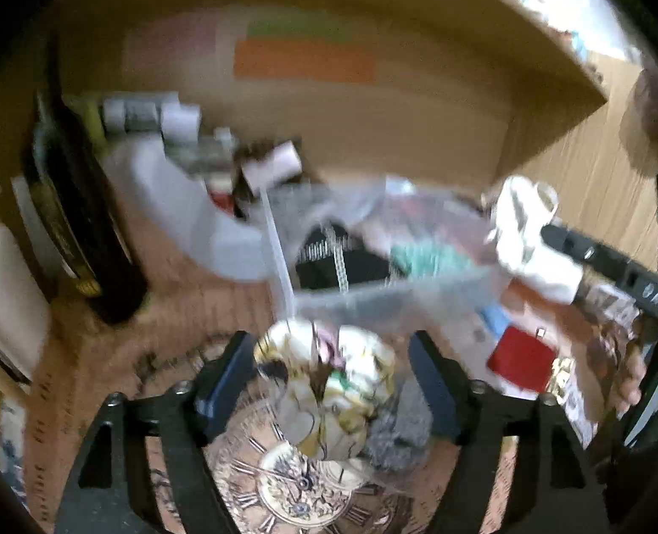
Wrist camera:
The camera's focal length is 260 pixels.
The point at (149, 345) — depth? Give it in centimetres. 18.2 centimetres
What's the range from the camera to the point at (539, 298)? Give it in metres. 0.272 metres
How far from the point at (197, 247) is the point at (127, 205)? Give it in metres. 0.088 metres
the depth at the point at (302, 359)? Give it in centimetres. 14.2 centimetres
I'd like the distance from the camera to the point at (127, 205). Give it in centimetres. 17.8 centimetres
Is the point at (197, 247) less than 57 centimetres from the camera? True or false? true
